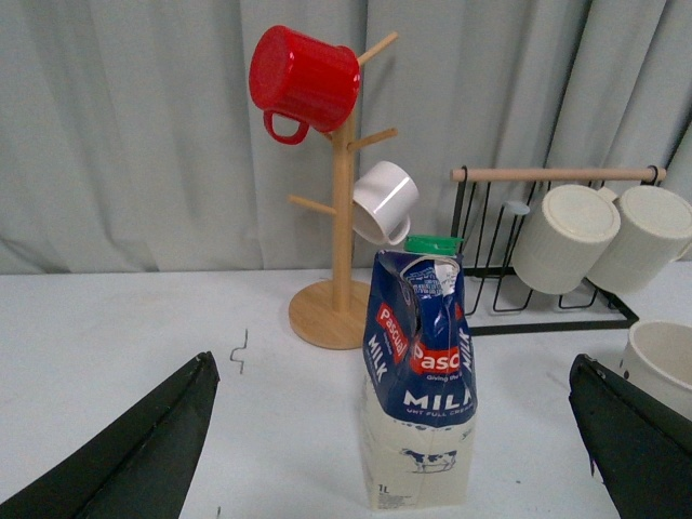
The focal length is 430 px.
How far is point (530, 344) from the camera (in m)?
0.487
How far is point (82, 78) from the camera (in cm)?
44.0
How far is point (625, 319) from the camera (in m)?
0.524
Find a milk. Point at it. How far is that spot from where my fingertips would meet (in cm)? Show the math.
Where the fingertips would meet: pixel (384, 357), depth ~ 10.2 cm
Milk: pixel (421, 378), depth ~ 23.5 cm
Forward = object depth - fingertip depth = 23.5 - 10.2 = 13.3 cm
Right of the fingertips ~ 3.2 cm
Down from the fingertips ~ 4.0 cm
Straight-line distance = sqrt(forward**2 + right**2 + down**2) = sqrt(13.3**2 + 3.2**2 + 4.0**2) = 14.3 cm
